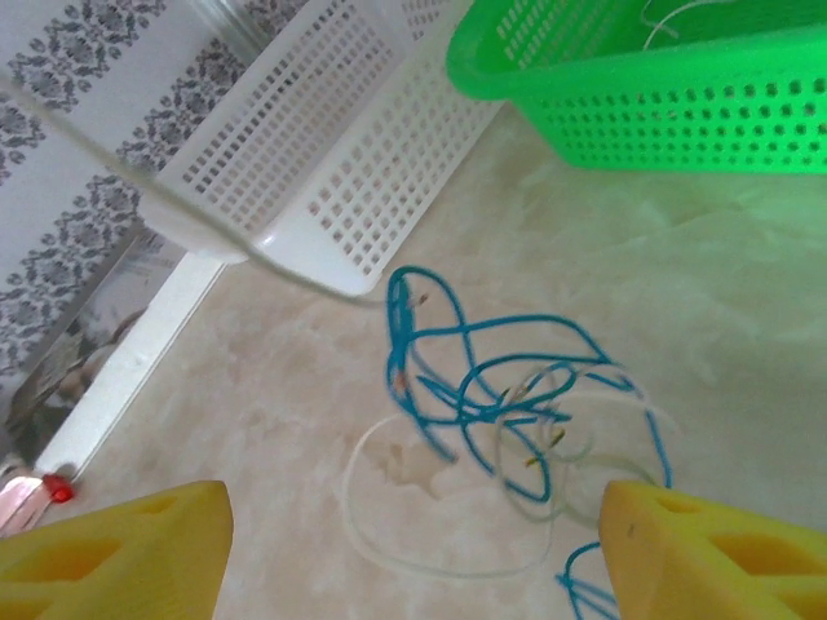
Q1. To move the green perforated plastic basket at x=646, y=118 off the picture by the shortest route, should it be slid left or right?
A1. right

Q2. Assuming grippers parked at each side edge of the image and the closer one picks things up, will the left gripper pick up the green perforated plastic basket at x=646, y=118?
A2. no

